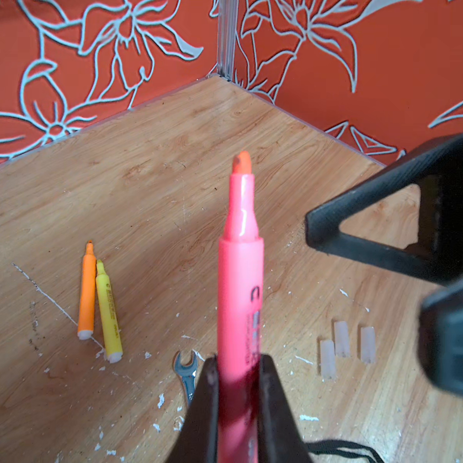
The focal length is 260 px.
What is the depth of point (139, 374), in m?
0.27
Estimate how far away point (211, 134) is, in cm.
53.2
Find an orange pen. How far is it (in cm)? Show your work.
Position in the image: (90, 261)
Opposite edges: (84, 339), (92, 242)
Size in pixels = √((92 - 84)² + (339 - 242)²) = 97 px
Actual size ≈ 11.8 cm
Distance = focal length · actual size / size in pixels = 260 · 11.8 / 97 = 31.6 cm
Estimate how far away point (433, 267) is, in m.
0.12
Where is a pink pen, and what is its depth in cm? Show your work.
Position in the image: (241, 245)
Opposite edges: (218, 306), (261, 307)
Size in pixels = √((261 - 218)² + (307 - 306)²) = 43 px
Actual size ≈ 1.4 cm
Distance = focal length · actual size / size in pixels = 260 · 1.4 / 43 = 8.5 cm
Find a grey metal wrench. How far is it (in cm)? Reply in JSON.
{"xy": [185, 370], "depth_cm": 27.7}
